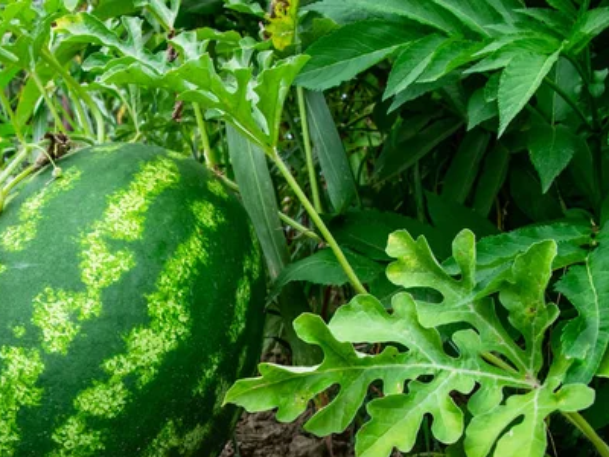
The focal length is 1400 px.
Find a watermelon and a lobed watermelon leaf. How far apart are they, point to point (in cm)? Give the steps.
Watermelon: at (81, 351), depth ~ 99.0 cm
Lobed watermelon leaf: at (436, 361), depth ~ 94.7 cm
Difference across the image ~ 24.2 cm
Depth difference = 99.0 - 94.7 = 4.3 cm
Straight-line distance = sqrt(difference across the image**2 + depth difference**2) = sqrt(24.2**2 + 4.3**2) = 24.6 cm
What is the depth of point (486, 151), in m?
1.175
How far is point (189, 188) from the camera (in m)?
1.075
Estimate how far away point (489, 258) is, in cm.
98.5
